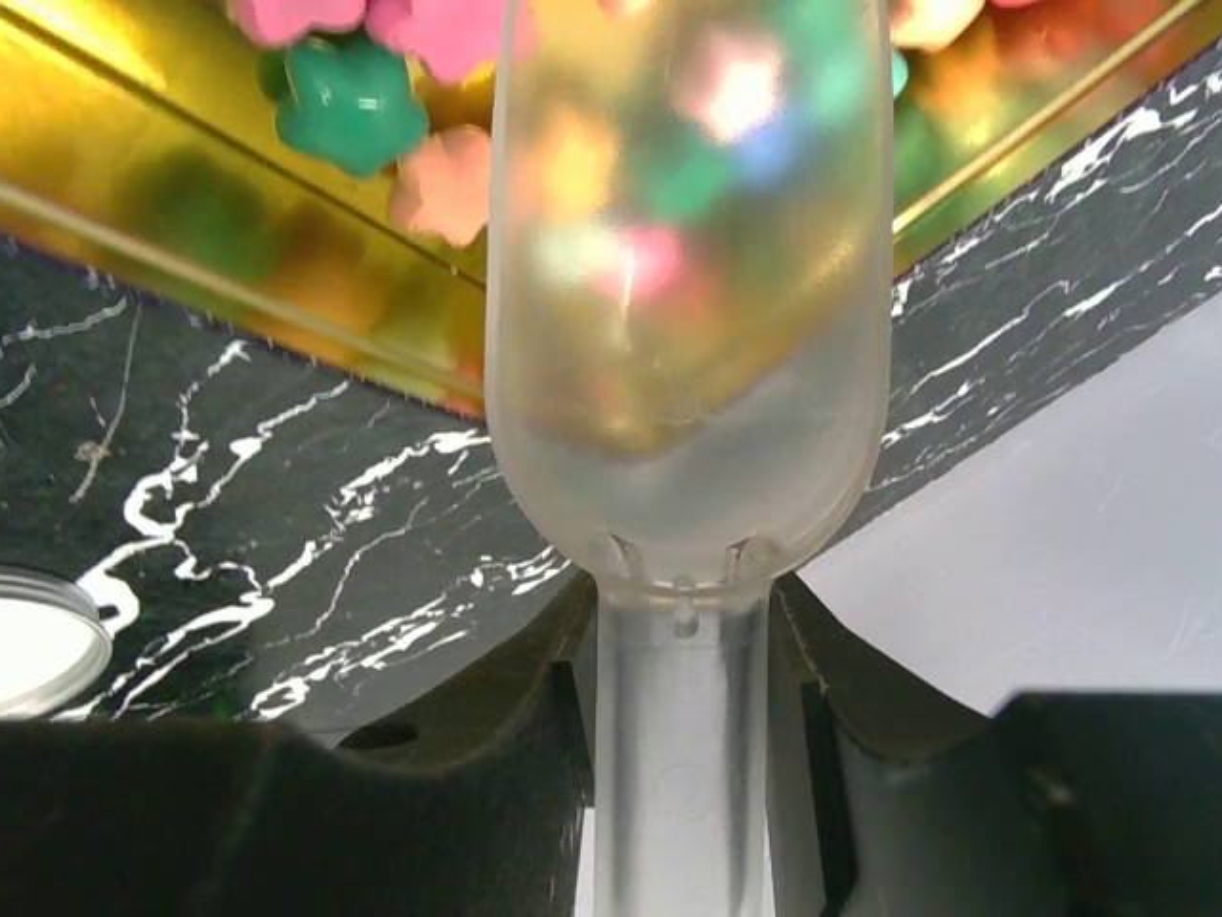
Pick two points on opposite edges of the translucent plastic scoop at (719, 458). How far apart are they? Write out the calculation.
True size ≈ 5.2 cm
Edges: (499, 458), (873, 458)
Size in the image = 873 − 499 = 374 px
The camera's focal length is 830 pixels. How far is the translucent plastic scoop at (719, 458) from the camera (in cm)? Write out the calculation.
Depth = focal length × true size ÷ size in the image = 830 × 5.2 ÷ 374 = 11.5 cm
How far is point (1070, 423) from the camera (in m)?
0.516
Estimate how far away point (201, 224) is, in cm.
11.2
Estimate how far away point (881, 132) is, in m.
0.108
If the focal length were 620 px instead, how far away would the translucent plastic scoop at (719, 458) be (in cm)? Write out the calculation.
Depth = focal length × true size ÷ size in the image = 620 × 5.2 ÷ 374 = 8.6 cm
